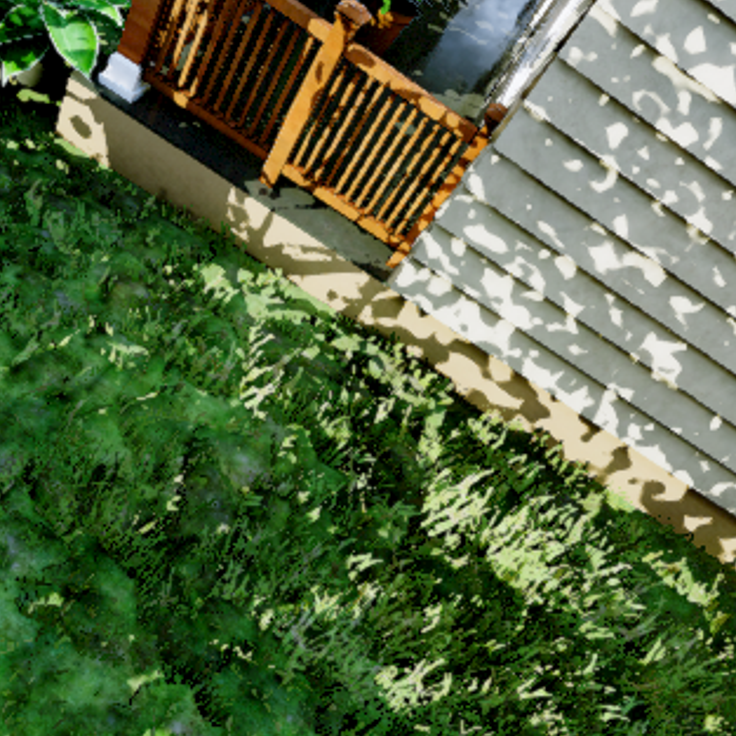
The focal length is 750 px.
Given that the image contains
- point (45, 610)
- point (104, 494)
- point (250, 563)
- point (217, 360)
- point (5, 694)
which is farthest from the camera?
point (217, 360)

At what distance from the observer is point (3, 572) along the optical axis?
270 centimetres

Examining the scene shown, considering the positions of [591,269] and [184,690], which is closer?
[184,690]

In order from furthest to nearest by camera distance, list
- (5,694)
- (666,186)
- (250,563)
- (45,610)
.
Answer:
(666,186) → (250,563) → (45,610) → (5,694)

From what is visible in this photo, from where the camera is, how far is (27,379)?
3.20m

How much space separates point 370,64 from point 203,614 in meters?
2.57

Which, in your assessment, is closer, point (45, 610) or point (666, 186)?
point (45, 610)

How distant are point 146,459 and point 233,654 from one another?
2.81 feet

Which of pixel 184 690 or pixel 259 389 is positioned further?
pixel 259 389

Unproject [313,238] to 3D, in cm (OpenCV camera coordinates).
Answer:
(-29, -72, 412)

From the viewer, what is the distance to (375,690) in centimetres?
309

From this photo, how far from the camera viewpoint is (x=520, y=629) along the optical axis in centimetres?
352

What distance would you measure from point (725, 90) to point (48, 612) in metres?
3.26

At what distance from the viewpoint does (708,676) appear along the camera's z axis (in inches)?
146

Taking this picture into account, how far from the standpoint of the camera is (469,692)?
10.3 ft

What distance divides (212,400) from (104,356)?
0.52 meters

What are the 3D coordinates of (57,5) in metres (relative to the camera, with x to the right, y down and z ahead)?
(-1.66, -1.96, 4.08)

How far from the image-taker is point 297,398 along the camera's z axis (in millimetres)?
3596

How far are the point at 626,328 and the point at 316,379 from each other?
164 centimetres

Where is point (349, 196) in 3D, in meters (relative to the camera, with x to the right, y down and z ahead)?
(-0.09, -0.94, 4.09)

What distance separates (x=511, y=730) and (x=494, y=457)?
4.66 feet

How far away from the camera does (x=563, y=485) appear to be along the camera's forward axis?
4.15 m

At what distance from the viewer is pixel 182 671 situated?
8.80 feet
